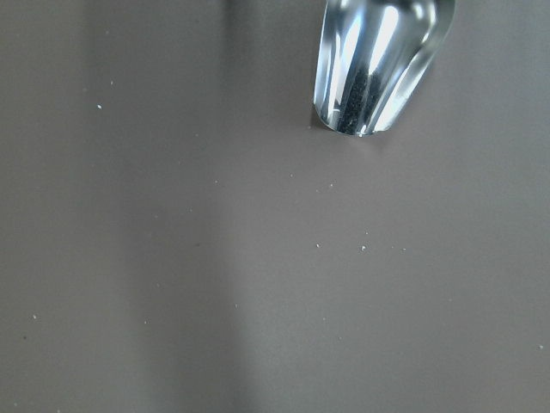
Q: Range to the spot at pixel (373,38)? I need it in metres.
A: about 0.32 metres
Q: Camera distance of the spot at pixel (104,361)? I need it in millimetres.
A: about 361 millimetres
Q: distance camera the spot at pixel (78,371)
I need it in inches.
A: about 14 inches
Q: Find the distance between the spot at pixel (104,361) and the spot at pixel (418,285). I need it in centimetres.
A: about 29 centimetres
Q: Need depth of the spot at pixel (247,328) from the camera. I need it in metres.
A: about 0.36 metres
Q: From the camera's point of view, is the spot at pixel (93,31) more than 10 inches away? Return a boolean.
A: true
